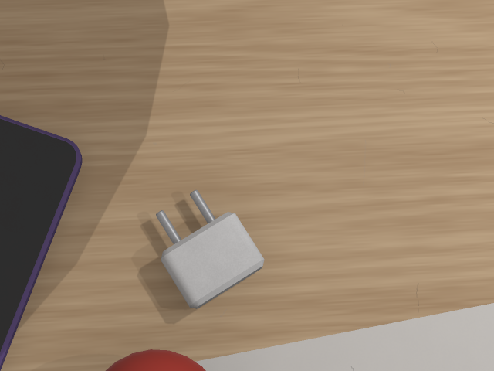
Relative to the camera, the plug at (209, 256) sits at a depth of 41.5 cm.
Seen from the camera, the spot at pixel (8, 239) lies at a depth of 42.0 cm.
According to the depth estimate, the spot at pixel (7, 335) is 41.1 cm from the camera.
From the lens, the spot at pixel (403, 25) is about 46.5 cm away.
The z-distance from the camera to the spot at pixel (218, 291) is 41.4 cm.
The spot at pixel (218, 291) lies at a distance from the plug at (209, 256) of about 1.7 cm.
